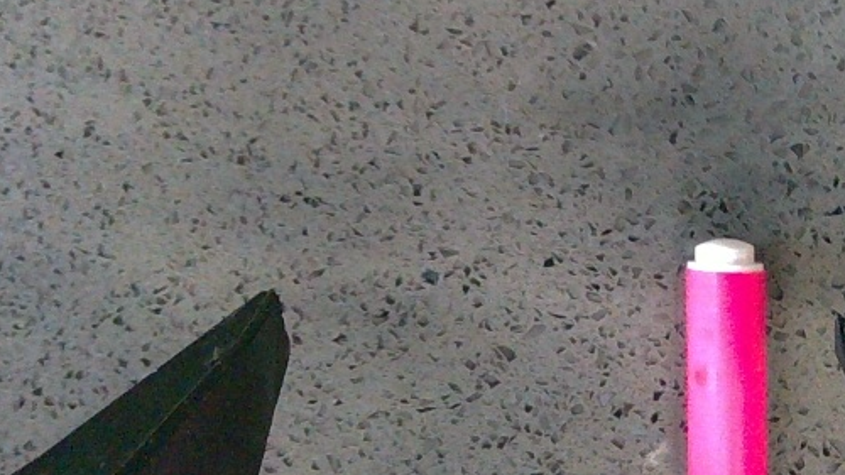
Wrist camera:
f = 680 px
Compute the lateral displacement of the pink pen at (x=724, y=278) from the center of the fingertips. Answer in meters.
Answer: Just about 0.037 m right.
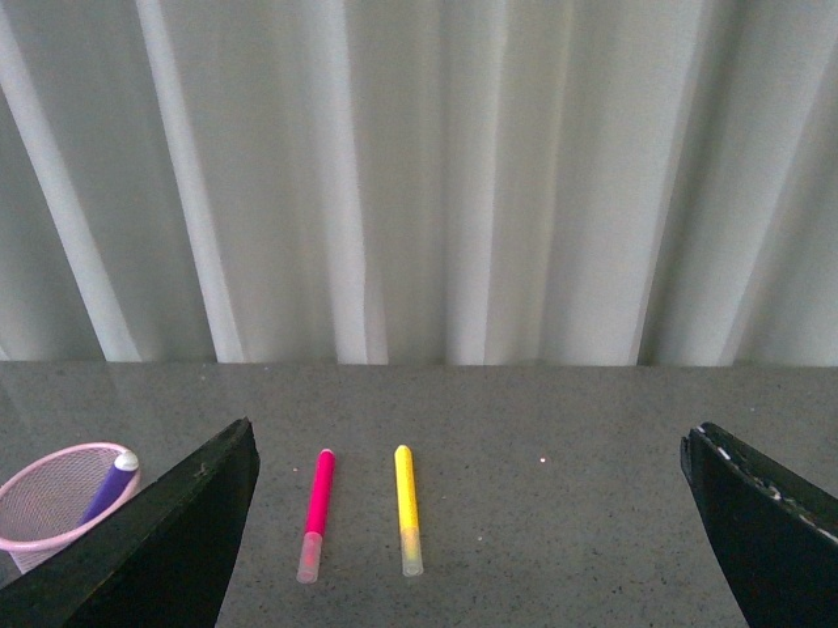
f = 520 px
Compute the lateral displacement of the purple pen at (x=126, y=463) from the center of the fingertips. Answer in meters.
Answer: Just about 0.210 m left.
